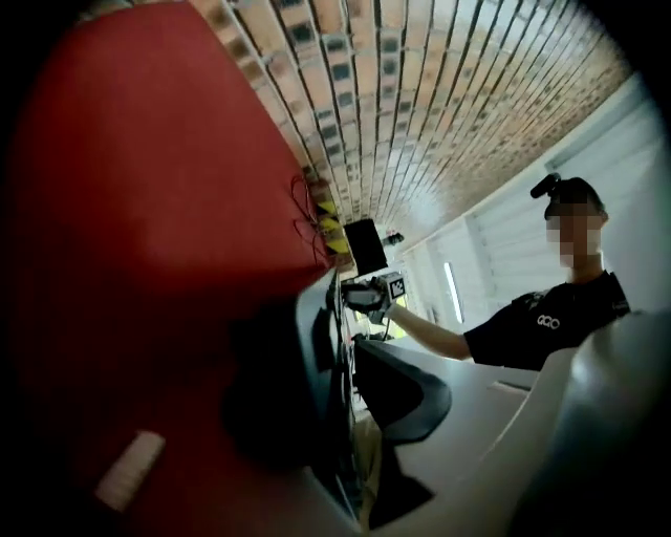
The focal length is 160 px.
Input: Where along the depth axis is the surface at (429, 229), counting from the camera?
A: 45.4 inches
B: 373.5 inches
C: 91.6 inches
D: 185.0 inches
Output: C
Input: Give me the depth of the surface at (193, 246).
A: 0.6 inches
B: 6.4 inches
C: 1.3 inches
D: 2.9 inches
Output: D
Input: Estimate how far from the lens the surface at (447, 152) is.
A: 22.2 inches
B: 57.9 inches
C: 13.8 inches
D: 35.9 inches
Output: A
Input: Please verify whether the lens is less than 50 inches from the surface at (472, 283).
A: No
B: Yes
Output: A
